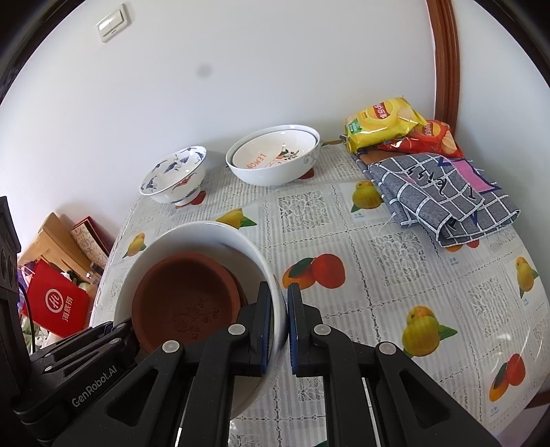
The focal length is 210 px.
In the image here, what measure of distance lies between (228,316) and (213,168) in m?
0.50

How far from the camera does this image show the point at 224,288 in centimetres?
11.4

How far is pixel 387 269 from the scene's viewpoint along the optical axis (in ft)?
0.83

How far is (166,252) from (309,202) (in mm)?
266

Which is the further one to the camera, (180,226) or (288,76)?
(288,76)

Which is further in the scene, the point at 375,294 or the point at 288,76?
the point at 288,76

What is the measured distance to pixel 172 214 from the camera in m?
0.44

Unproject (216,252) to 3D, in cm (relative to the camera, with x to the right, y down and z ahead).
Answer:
(-4.0, 1.1, 13.1)

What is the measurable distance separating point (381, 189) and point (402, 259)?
0.12 m

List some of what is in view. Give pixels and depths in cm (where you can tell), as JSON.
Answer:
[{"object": "white bowl", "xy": [206, 234], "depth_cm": 12.9}, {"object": "blue-and-white footed bowl", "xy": [175, 175], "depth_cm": 49.1}, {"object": "wooden side stand", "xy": [52, 241]}, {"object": "round table", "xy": [395, 261], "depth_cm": 25.7}, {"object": "red bag", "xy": [55, 303]}, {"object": "folded grey checked cloth", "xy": [443, 193], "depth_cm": 27.3}]

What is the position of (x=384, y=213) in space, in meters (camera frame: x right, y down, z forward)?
(0.171, -0.035, 0.314)

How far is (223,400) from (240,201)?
38.4 cm

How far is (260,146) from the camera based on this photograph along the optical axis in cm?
46.8

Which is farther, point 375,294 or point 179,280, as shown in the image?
point 375,294

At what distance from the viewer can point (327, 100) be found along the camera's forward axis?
438 millimetres

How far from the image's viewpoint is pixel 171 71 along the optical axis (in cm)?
33.8

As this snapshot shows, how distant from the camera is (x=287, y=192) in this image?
15.26 inches

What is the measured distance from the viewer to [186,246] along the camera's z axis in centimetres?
13.6
